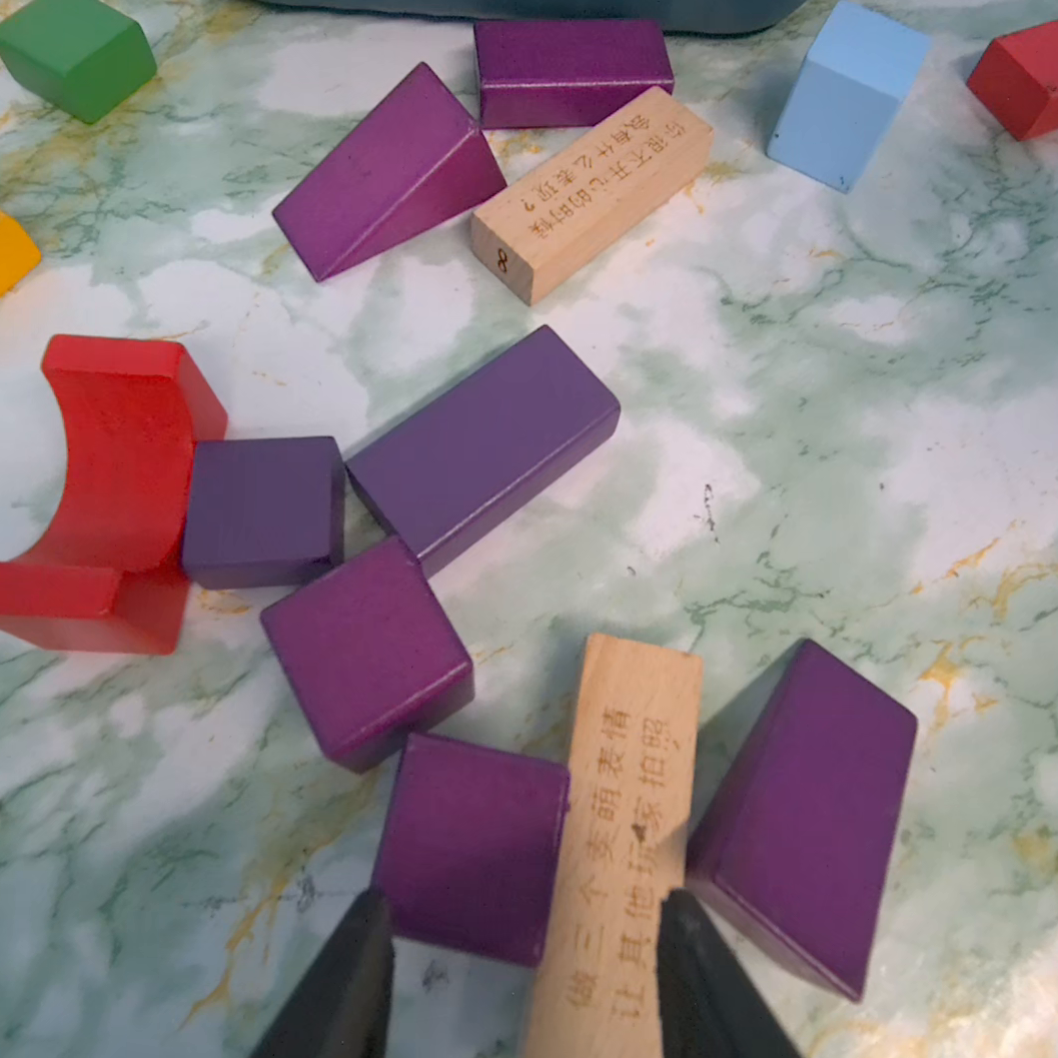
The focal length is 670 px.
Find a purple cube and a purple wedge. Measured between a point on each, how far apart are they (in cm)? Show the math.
Purple cube: at (468, 845), depth: about 11.3 cm
Purple wedge: at (805, 814), depth: about 12.7 cm
Gap in the image plane: about 6.3 cm
Depth gap = 12.7 - 11.3 = 1.4 cm
Distance = sqrt(gap in the image plane^2 + depth gap^2) = sqrt(6.3^2 + 1.4^2) = 6.5 cm
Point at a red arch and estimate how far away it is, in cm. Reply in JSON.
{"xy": [115, 481], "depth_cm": 14.7}
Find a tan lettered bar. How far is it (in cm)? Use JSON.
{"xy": [621, 867], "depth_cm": 12.5}
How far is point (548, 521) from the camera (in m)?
0.166
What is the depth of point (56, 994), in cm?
12.5
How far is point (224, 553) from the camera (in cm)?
14.2
